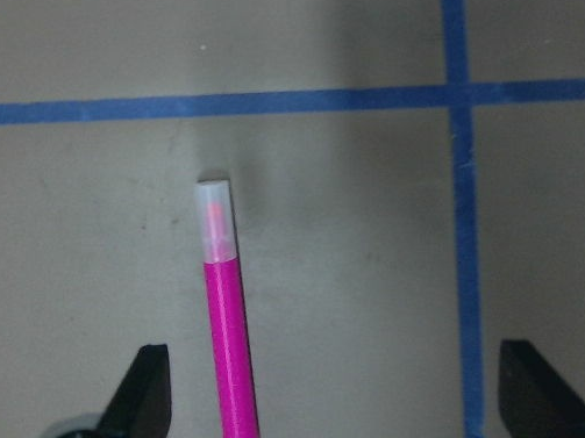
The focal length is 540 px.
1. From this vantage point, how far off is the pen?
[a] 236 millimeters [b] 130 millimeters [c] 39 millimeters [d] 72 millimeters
[a]
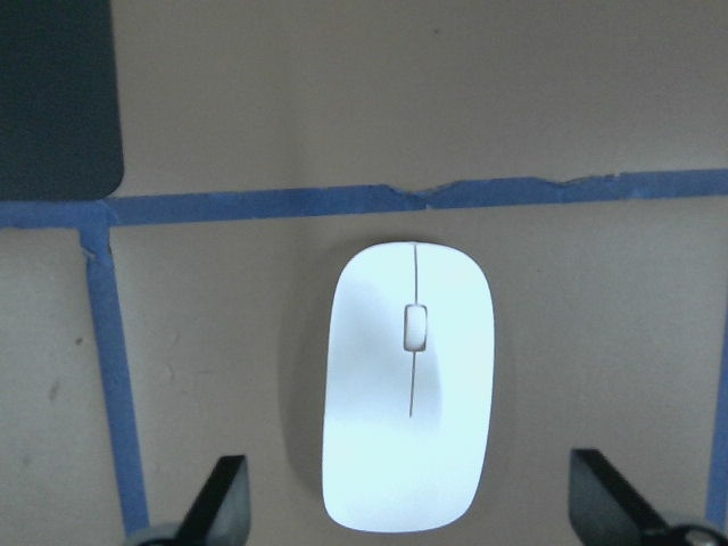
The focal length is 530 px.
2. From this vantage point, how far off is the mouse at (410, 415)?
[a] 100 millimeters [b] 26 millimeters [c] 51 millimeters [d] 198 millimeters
[d]
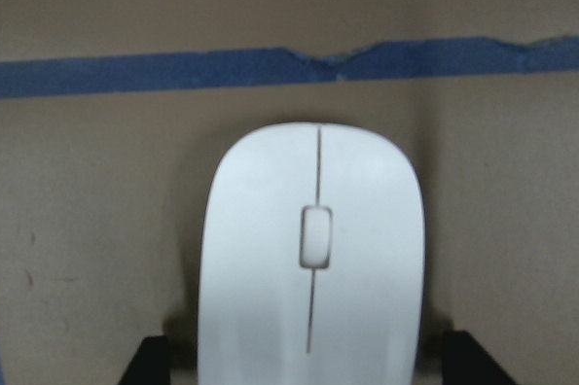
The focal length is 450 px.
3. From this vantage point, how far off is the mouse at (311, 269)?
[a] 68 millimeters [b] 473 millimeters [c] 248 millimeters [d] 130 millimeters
[d]
